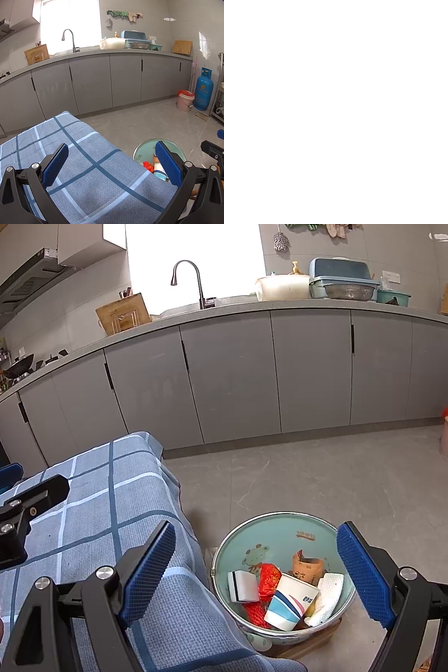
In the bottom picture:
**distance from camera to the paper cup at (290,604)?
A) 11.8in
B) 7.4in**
A)

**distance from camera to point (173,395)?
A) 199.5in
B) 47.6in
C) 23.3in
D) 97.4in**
B)

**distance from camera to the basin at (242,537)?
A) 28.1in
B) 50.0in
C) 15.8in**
C)

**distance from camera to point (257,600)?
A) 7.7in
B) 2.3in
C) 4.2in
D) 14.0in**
D)

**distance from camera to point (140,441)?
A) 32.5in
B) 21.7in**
B)

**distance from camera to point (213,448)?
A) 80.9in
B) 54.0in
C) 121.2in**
B)

